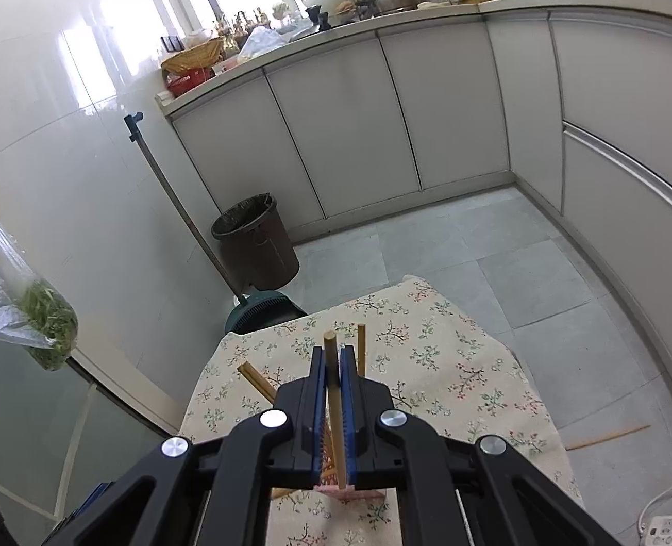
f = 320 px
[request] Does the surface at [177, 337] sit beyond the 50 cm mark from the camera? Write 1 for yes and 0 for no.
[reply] 1
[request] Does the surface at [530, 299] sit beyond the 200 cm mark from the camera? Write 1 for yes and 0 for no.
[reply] 0
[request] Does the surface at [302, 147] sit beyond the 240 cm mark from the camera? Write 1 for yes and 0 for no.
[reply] 0
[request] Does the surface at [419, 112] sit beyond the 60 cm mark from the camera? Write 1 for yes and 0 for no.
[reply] 1
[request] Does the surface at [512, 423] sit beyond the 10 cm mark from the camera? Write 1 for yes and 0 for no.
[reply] 1
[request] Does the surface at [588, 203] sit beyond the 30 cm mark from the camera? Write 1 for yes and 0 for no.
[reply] 1
